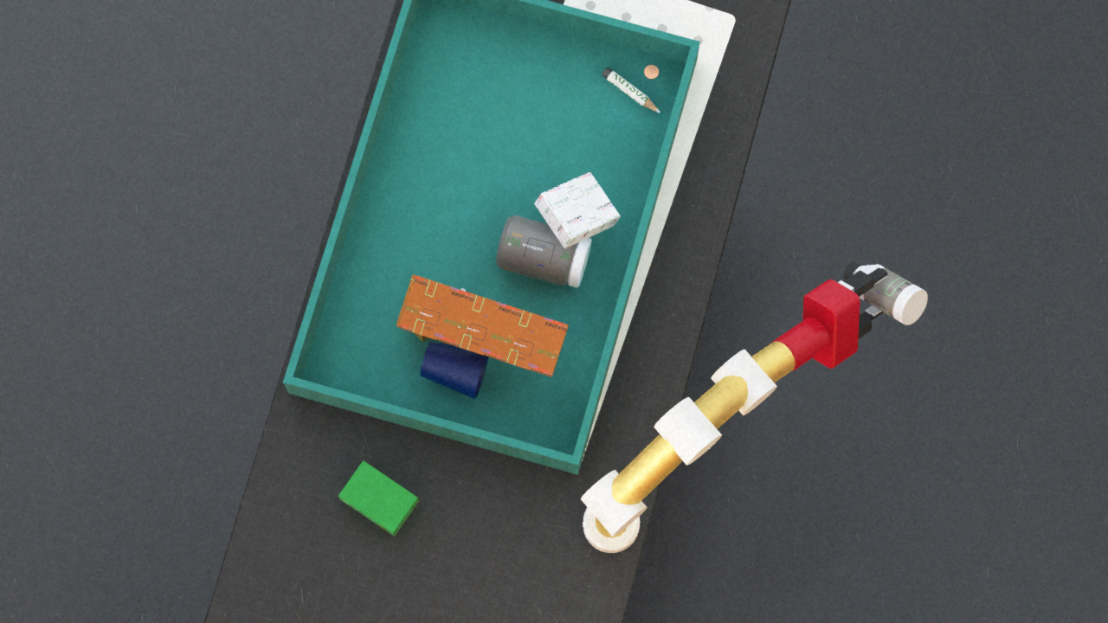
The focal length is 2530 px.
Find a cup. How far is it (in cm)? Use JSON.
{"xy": [454, 368], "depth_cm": 330.9}
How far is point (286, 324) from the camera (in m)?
4.05
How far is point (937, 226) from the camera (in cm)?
408.0
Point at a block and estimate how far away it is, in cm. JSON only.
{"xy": [378, 498], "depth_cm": 330.4}
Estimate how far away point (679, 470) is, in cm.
399.0
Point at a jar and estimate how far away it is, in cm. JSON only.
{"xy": [540, 253], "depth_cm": 333.3}
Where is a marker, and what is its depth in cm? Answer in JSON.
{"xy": [628, 89], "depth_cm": 344.5}
